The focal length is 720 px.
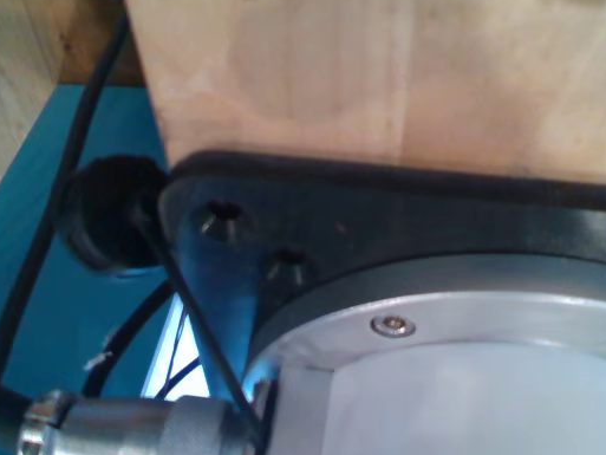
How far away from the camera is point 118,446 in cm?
14.7

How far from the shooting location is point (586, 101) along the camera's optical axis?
10.4 cm

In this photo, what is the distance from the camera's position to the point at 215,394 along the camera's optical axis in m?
0.183

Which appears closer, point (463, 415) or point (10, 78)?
point (463, 415)

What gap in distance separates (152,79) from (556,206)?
67 mm

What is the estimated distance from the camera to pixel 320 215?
0.409 feet

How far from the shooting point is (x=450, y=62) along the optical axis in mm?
102

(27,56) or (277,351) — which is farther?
(27,56)

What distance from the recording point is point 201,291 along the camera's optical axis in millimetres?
152

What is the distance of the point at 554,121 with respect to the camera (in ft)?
0.353

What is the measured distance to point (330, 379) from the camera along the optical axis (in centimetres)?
14.5

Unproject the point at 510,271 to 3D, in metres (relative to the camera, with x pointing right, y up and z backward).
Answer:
(0.035, -0.007, -0.122)

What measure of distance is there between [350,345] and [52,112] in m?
1.166

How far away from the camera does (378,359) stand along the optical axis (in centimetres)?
13.9

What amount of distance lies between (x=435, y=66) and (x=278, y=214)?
3.9cm

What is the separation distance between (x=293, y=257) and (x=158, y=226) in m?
0.027

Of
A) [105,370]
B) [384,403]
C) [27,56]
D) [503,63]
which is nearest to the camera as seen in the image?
[503,63]

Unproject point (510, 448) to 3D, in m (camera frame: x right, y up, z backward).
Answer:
(0.034, -0.036, -0.118)

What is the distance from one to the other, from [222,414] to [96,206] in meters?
0.050

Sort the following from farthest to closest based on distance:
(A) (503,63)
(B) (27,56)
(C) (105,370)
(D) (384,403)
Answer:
(B) (27,56)
(C) (105,370)
(D) (384,403)
(A) (503,63)

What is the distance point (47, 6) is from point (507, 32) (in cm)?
111.2

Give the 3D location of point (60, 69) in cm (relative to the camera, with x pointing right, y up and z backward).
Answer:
(-39.2, 25.6, -118.7)

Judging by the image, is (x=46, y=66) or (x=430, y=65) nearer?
(x=430, y=65)
